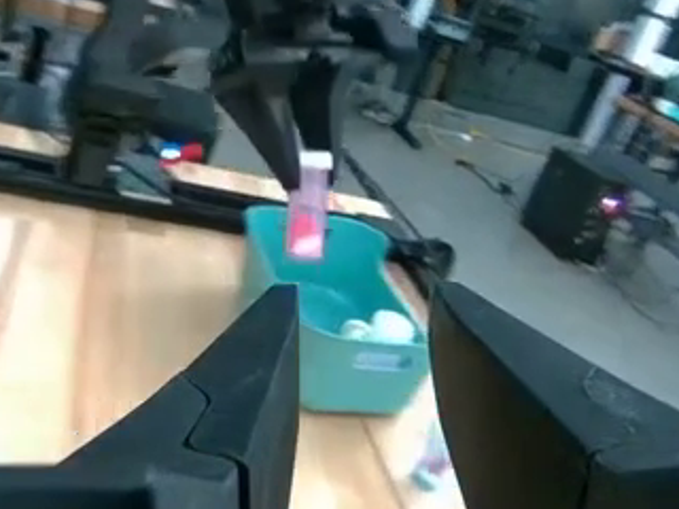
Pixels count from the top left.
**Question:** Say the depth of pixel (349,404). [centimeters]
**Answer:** 51.9 centimeters

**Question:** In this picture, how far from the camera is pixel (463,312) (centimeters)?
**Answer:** 9.9 centimeters

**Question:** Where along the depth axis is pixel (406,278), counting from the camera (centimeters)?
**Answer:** 78.0 centimeters

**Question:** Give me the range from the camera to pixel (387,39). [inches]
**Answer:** 16.5 inches

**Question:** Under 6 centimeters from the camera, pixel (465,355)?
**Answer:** Nope

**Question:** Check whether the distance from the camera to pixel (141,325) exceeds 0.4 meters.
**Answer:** Yep

